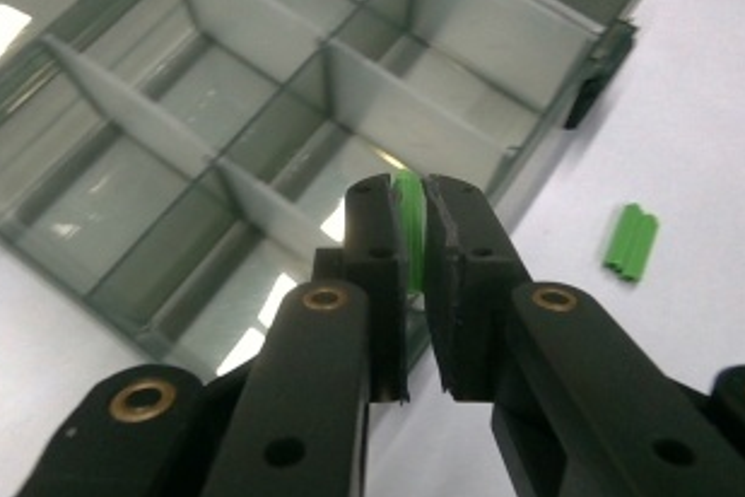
- the ribbed green block at column 630, row 240 grip opening: 1.4 centimetres
- the ribbed green block at column 630, row 240 observed depth: 17.5 centimetres
